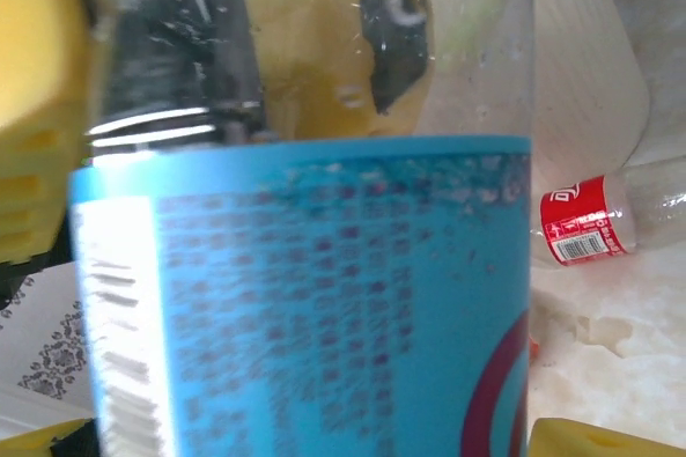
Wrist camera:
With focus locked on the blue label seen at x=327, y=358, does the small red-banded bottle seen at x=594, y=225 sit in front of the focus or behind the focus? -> Behind the focus.
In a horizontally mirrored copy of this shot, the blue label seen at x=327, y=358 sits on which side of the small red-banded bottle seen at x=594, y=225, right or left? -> Right.
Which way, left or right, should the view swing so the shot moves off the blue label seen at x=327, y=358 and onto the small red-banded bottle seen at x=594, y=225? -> Right.
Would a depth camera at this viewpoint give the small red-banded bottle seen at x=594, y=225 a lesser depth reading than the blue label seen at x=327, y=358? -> No.
